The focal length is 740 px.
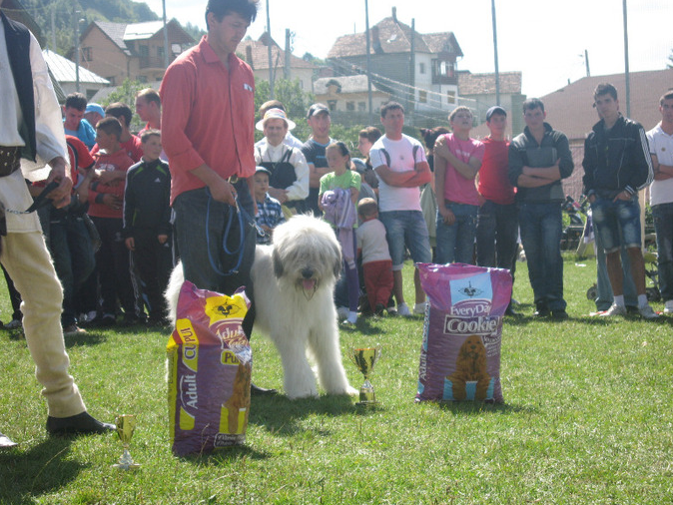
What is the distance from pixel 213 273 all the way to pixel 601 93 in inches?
218

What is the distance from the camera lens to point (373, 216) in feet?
29.6

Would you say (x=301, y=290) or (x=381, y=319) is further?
(x=381, y=319)

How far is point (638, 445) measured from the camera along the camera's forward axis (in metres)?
3.51

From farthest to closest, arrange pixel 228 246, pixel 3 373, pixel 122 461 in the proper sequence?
pixel 3 373
pixel 228 246
pixel 122 461

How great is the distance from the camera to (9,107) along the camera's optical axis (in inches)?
138

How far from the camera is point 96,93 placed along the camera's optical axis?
41.6 m

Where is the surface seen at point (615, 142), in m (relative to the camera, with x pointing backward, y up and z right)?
(-8.09, 1.20, 3.03)

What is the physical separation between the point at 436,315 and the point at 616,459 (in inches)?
56.3

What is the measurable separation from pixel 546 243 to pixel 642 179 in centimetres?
121

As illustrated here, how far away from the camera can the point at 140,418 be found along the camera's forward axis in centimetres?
414

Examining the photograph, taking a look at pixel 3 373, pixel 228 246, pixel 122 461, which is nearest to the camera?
pixel 122 461

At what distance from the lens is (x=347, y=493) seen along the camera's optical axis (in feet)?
9.56

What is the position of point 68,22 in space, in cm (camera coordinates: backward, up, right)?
(-7546, 2342, -2728)

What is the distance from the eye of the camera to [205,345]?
3.43m

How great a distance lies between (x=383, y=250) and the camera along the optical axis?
891cm

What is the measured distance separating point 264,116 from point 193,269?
4.18 metres

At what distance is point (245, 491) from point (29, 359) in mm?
3728

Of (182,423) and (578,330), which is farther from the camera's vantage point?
(578,330)

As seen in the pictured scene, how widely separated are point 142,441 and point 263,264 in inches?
63.7

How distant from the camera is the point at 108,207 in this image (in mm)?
8322

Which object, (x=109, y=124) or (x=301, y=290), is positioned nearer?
(x=301, y=290)

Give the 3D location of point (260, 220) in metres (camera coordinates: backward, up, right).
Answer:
(-6.92, 0.30, -0.71)
